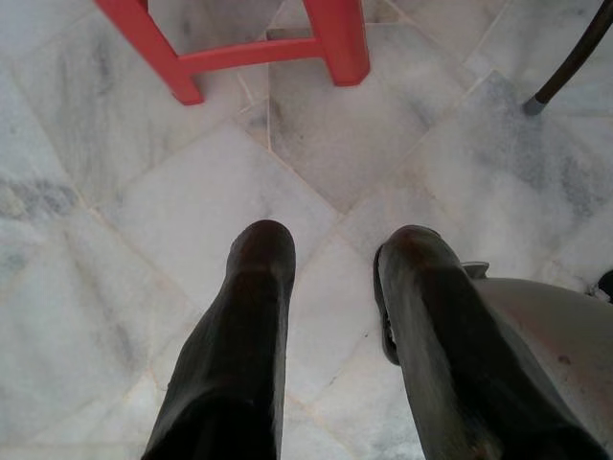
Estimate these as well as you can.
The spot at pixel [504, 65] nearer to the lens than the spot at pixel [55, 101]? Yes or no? Yes
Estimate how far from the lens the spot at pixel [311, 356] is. Approximately 64.5 cm
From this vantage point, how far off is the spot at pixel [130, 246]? Approximately 69.2 cm
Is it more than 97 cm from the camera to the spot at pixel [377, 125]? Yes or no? No
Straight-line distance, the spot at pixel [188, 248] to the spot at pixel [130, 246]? Approximately 11.0 cm
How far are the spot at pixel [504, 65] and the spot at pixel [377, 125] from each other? Approximately 22.3 cm
